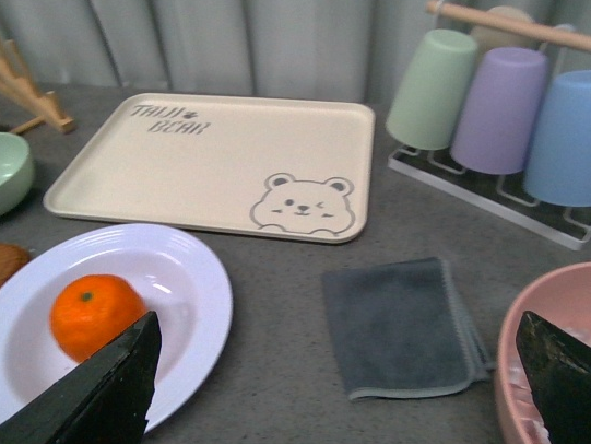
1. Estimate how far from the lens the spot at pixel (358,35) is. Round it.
24 in
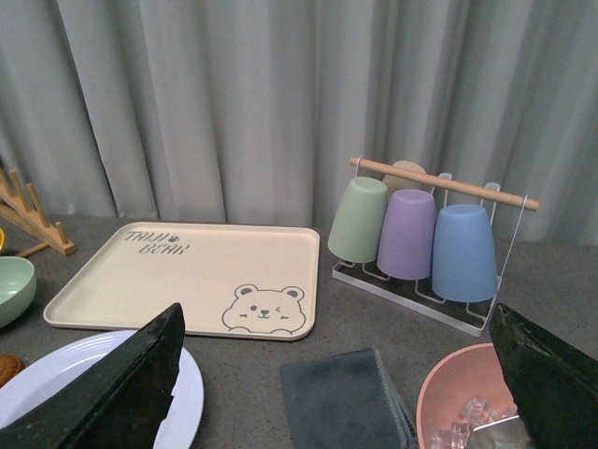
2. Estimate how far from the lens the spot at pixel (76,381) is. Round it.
3 in
